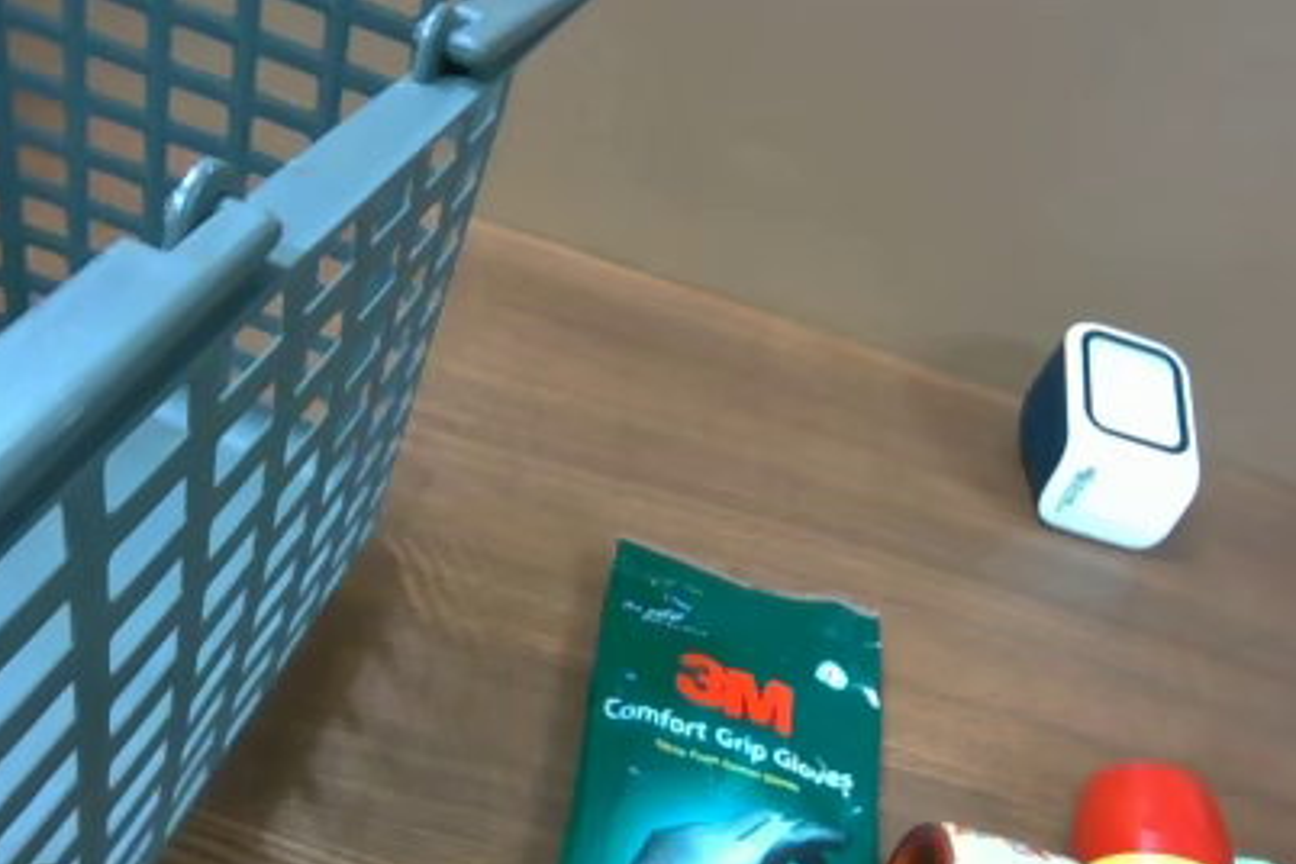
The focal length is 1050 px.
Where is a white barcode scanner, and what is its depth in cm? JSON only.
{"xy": [1110, 443], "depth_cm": 62.3}
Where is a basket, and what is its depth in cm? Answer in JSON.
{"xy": [14, 224], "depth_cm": 46.4}
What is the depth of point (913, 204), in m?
0.687
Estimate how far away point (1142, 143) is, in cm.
63.9
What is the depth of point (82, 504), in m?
0.157
